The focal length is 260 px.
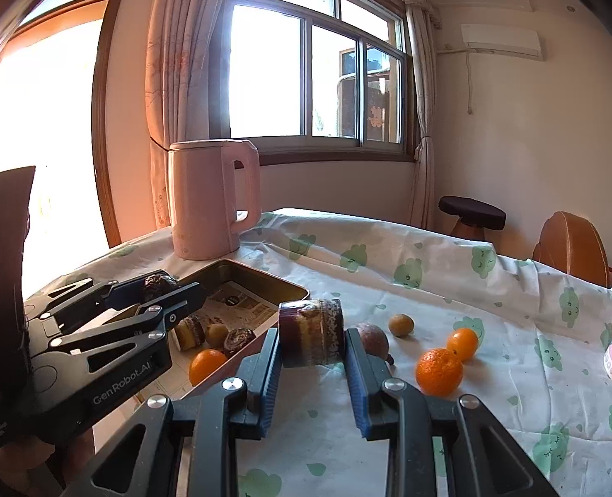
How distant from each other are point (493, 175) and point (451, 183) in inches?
17.63

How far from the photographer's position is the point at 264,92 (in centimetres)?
122.6

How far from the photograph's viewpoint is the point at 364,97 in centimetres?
162.1

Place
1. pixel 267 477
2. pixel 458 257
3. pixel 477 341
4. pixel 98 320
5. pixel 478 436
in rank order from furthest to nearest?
1. pixel 458 257
2. pixel 98 320
3. pixel 477 341
4. pixel 267 477
5. pixel 478 436

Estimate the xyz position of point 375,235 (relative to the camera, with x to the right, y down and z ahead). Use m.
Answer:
(0.115, -0.023, 0.413)

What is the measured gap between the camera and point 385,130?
6.392 feet

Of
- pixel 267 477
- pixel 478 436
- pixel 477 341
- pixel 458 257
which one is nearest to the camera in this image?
pixel 478 436

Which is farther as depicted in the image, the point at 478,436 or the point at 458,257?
the point at 458,257

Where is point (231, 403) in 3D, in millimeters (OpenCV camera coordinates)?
(-23, 47, 65)

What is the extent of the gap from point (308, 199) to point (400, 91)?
4.646 ft

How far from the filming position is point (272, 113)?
1308 mm

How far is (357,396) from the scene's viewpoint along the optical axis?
0.245 ft

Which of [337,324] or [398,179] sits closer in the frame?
[337,324]

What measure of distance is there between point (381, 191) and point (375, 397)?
2.012m

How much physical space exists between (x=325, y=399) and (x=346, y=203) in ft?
5.339

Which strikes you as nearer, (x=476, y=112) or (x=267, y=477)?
(x=267, y=477)

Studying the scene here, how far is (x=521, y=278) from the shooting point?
27.8 centimetres

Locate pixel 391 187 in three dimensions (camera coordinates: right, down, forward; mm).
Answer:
(713, -518, 2008)

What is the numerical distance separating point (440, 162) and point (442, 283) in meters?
2.325

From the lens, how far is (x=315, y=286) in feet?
1.169

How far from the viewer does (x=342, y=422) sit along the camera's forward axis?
16.7 cm

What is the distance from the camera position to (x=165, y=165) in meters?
0.874

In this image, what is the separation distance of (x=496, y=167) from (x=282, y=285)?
2.423 m
